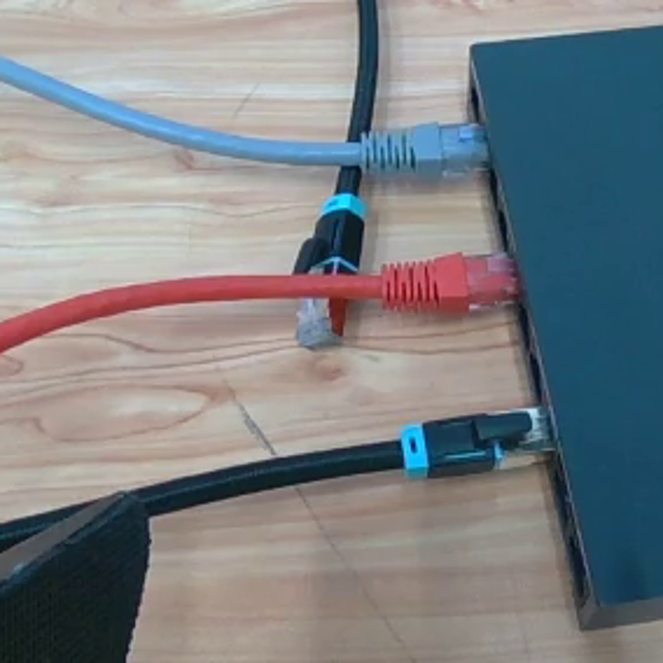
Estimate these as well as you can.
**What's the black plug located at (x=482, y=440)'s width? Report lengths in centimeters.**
1.3

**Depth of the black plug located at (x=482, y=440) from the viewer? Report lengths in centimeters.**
20.2

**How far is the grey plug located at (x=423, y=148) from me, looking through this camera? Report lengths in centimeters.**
24.4

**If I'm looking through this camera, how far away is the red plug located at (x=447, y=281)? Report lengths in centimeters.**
22.5

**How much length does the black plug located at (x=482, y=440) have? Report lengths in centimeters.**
3.4

